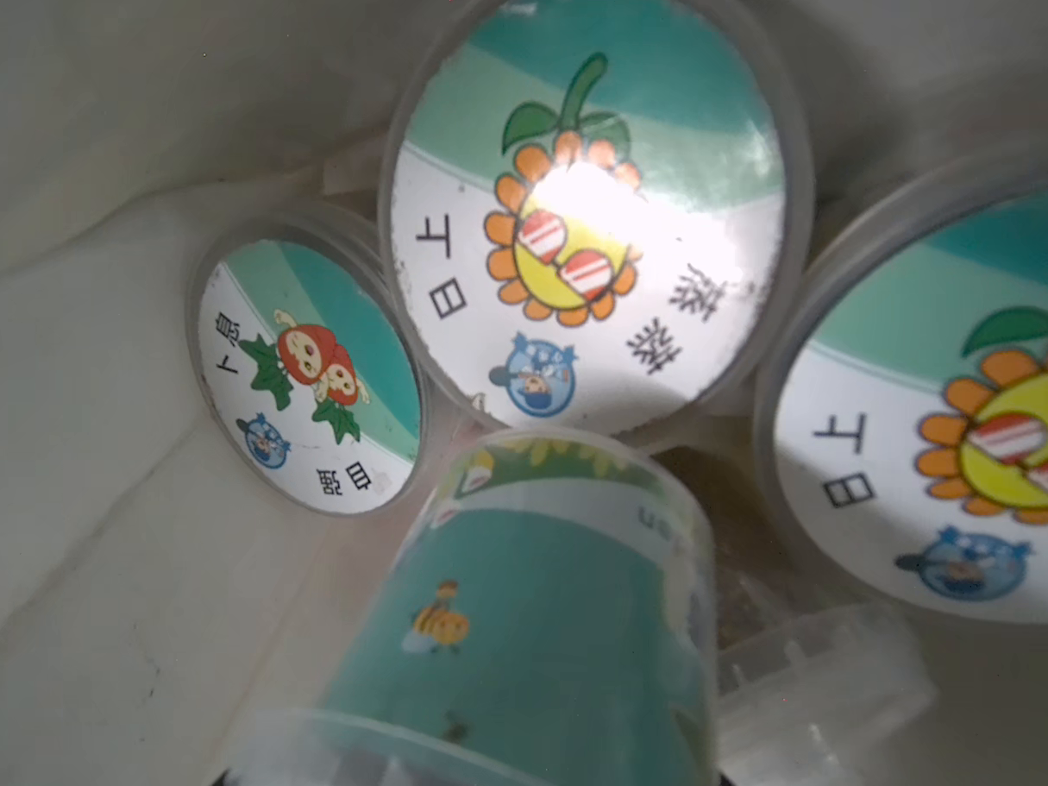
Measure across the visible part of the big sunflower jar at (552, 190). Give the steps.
Actual size ~ 8.1 cm
Endpoints: (384, 167), (809, 225)
Size in pixels = sqrt((809 - 384)**2 + (225 - 167)**2) = 429 px
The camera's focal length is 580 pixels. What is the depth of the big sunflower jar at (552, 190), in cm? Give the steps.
Depth = focal length * actual size / size in pixels = 580 * 8.1 / 429 = 11.0 cm
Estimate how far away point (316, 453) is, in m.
0.170
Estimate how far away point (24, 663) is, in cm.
12.6
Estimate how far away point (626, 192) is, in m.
0.104
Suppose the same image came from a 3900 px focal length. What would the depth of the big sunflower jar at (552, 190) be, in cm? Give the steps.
Depth = focal length * actual size / size in pixels = 3900 * 8.1 / 429 = 73.6 cm
